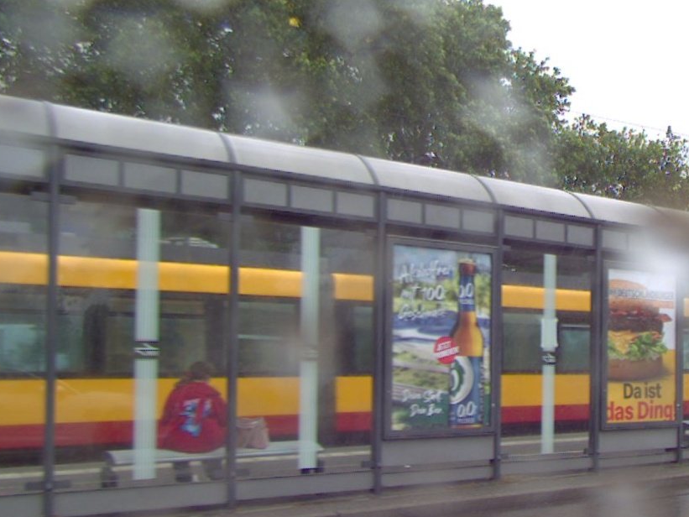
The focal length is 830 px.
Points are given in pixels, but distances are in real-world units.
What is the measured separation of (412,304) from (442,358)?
0.62 meters

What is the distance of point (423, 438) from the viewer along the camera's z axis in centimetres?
795

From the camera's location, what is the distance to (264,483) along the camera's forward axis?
286 inches

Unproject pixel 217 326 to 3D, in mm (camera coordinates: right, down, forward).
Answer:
(-1042, 558, 7229)

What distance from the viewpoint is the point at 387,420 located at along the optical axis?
779 cm

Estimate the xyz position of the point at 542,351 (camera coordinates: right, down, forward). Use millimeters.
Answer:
(2127, 949, 8706)

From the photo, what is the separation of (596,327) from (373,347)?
2.82m

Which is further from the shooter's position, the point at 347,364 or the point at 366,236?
the point at 347,364

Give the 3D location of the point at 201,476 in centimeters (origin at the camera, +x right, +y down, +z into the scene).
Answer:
(-118, 175, 708)

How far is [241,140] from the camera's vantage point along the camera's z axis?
25.5 ft

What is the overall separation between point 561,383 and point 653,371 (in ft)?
25.5

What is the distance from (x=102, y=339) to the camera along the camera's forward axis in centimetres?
1331

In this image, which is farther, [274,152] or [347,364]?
[347,364]

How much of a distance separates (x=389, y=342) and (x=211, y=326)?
1.66 m

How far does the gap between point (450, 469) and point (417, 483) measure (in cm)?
47

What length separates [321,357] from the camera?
48.4 ft

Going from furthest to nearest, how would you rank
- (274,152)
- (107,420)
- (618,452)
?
(107,420), (618,452), (274,152)

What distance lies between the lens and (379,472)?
7.72m

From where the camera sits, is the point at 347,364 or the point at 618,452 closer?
the point at 618,452

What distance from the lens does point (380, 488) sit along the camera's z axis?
25.4ft

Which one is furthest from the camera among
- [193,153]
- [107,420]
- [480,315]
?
[107,420]

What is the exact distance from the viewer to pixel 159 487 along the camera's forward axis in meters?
6.88

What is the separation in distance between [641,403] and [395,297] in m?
3.48
